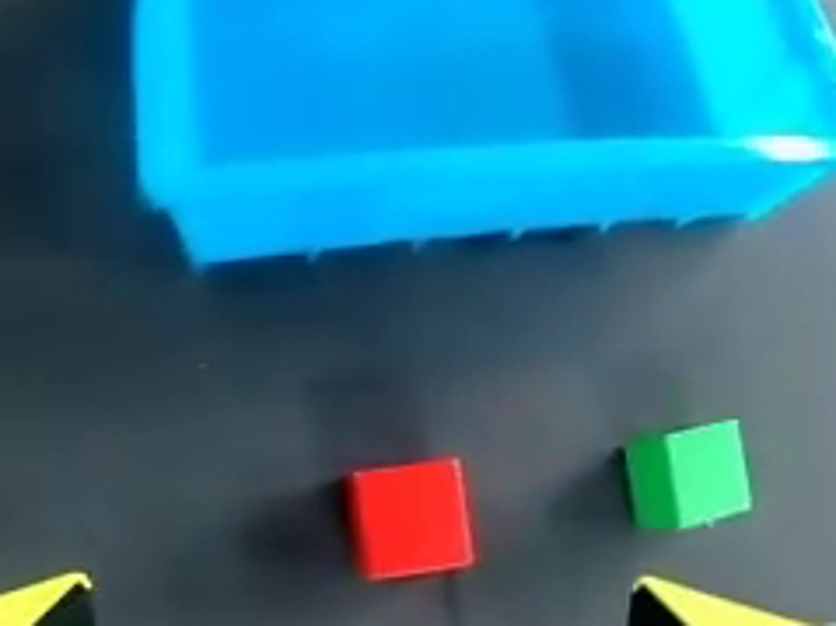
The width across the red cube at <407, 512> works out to 3.1 cm.
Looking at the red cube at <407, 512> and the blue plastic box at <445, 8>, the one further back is the blue plastic box.
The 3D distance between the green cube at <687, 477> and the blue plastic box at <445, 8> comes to 19.3 cm.
